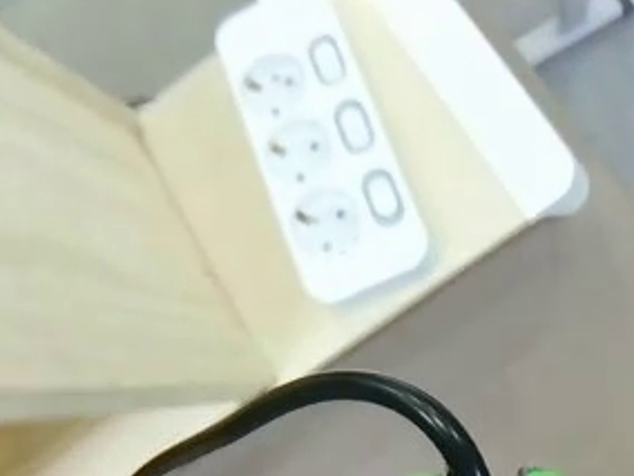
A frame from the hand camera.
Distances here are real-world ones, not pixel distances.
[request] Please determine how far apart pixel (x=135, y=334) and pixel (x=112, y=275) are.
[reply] About 2.9 cm.
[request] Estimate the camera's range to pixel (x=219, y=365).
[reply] About 38.7 cm.
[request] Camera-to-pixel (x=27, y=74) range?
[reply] About 38.6 cm.
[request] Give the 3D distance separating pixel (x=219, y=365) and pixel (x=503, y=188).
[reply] About 17.9 cm.
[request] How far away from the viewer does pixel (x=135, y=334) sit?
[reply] About 32.6 cm.
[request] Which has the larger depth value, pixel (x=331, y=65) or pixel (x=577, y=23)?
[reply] Pixel (x=577, y=23).
